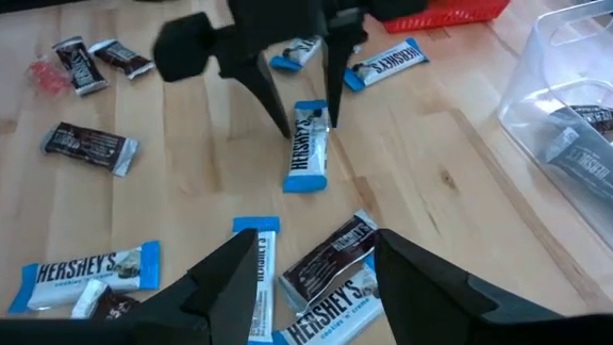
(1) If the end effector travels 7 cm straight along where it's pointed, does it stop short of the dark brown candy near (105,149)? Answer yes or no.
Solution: yes
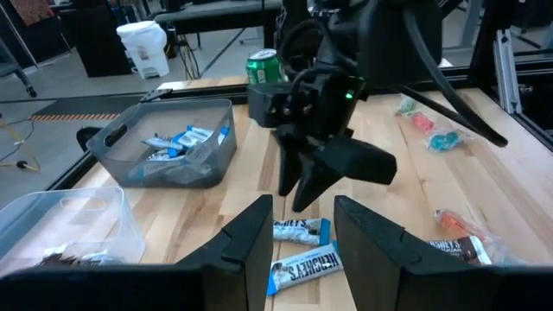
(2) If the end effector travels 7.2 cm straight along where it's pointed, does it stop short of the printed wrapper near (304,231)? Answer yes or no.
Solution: yes
